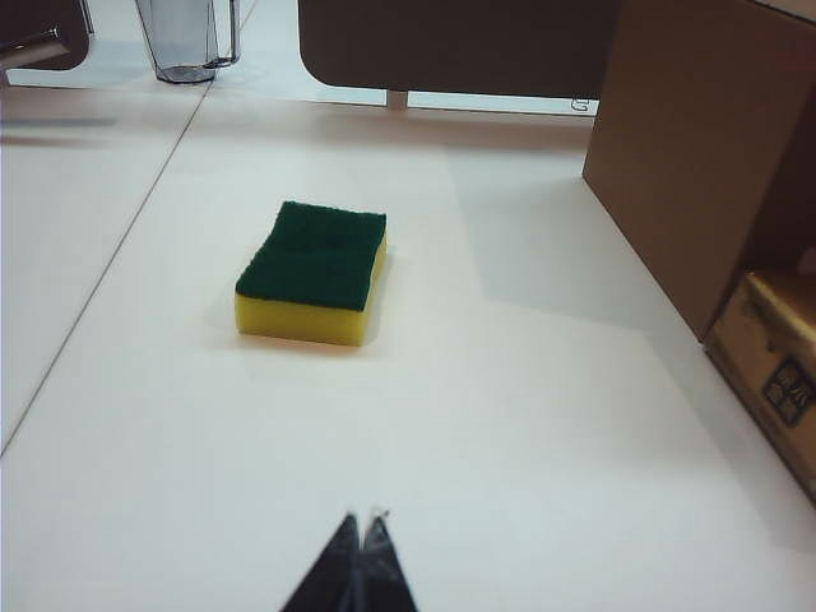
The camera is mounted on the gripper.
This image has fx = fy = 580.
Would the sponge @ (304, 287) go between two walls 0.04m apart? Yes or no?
no
